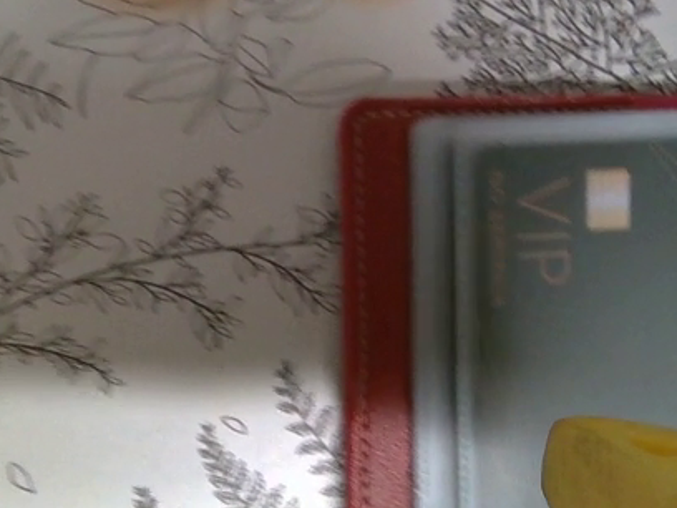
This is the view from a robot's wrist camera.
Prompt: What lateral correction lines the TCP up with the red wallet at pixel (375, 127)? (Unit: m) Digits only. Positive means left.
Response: -0.020

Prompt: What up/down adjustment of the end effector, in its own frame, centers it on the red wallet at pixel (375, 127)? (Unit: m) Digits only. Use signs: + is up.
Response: 0.032

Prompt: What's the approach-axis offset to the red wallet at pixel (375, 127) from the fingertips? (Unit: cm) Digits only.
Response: 4.8

